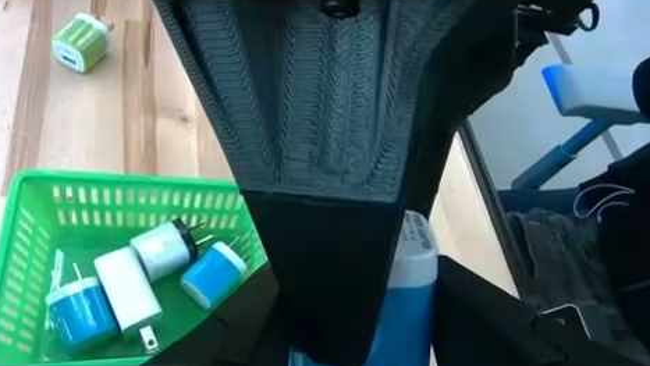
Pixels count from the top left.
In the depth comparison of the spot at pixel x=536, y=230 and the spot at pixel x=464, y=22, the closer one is the spot at pixel x=464, y=22.
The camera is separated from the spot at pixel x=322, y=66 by 0.070 m.
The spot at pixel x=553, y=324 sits 0.070 m from the camera.
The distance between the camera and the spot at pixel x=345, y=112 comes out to 0.070 m.
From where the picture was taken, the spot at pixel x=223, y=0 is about 0.068 m away.
